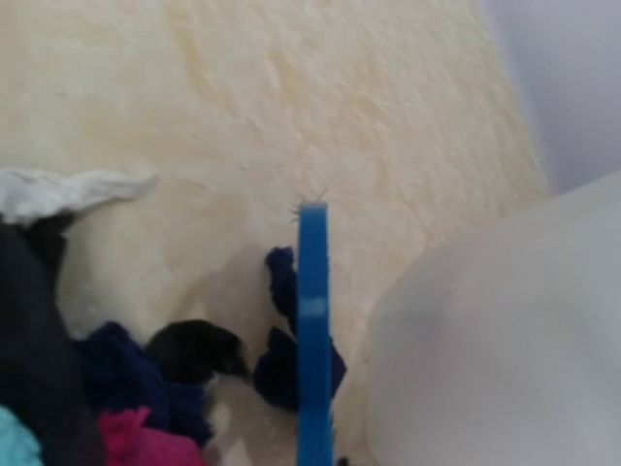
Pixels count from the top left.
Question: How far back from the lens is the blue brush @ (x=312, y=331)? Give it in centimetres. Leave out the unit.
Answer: 11.7

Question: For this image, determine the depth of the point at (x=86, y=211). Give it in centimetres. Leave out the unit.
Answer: 16.9

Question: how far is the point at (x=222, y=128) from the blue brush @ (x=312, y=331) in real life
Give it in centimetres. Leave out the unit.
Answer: 12.6

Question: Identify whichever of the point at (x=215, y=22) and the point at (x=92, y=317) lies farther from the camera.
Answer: point at (x=215, y=22)

